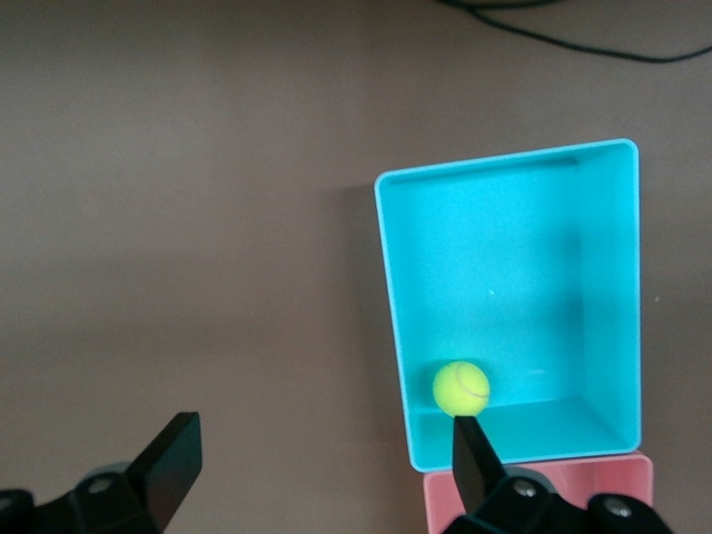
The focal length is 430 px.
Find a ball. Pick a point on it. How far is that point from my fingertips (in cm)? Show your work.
Where the fingertips would meet: pixel (330, 425), depth ~ 16.4 cm
Ball: pixel (463, 389), depth ~ 49.1 cm
Forward = object depth - fingertip depth = 49.1 - 16.4 = 32.7 cm
Right of the fingertips ~ 13.0 cm
Down from the fingertips ~ 7.9 cm
Distance = sqrt(forward**2 + right**2 + down**2) = sqrt(32.7**2 + 13.0**2 + 7.9**2) = 36.1 cm
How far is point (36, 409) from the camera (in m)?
0.579
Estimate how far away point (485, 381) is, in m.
0.504
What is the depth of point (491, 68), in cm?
46.7
